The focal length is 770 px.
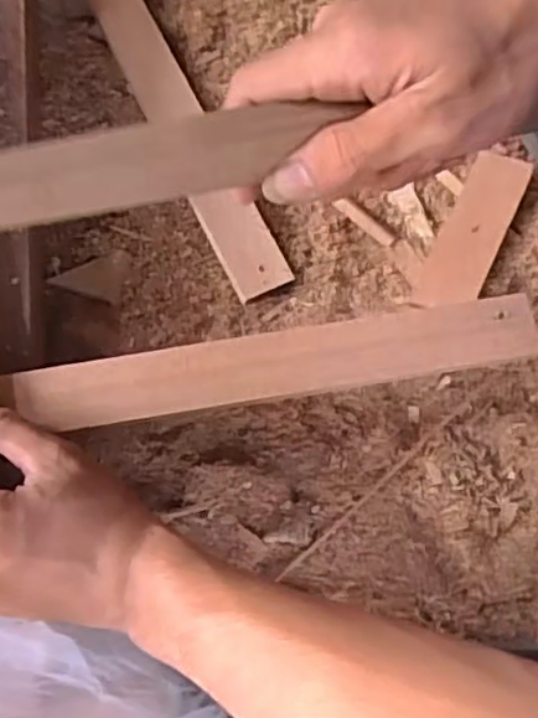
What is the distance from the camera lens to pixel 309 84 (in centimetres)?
28.9

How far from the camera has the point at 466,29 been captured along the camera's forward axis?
277 mm

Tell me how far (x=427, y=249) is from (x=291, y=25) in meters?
0.200

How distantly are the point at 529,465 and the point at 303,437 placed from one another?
0.455ft

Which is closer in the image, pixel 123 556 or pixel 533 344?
pixel 123 556

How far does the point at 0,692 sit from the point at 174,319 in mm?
244

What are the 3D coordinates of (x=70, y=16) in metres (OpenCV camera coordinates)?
(-0.147, -0.252, 0.567)

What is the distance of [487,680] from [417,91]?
19.5 cm

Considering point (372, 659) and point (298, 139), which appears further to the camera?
point (298, 139)

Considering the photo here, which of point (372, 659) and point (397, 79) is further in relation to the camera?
point (397, 79)

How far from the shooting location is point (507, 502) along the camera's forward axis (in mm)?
466

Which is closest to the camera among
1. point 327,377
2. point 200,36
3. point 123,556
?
point 123,556

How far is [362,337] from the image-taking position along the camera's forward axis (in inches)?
16.88

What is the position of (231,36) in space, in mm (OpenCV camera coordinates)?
(-28, -233, 565)

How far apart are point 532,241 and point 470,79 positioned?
0.248 m

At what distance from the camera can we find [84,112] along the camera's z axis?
541 mm

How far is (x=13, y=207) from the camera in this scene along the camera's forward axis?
0.262 meters

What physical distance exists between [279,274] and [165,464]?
140mm

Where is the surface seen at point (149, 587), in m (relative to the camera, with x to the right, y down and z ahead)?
(-0.050, 0.095, 0.319)

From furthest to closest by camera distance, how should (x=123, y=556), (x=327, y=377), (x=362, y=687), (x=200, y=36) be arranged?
(x=200, y=36), (x=327, y=377), (x=123, y=556), (x=362, y=687)

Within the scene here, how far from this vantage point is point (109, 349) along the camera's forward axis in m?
0.481

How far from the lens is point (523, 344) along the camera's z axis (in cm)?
44.0

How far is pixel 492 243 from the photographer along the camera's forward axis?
1.657 feet
